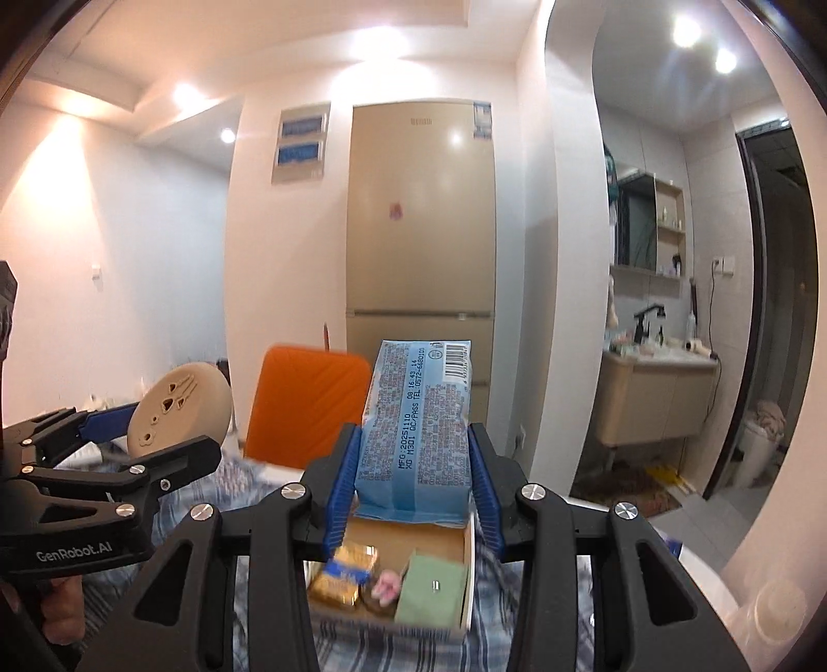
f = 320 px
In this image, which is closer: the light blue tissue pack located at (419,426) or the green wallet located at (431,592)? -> The light blue tissue pack.
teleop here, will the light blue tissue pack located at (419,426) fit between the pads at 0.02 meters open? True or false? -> False.
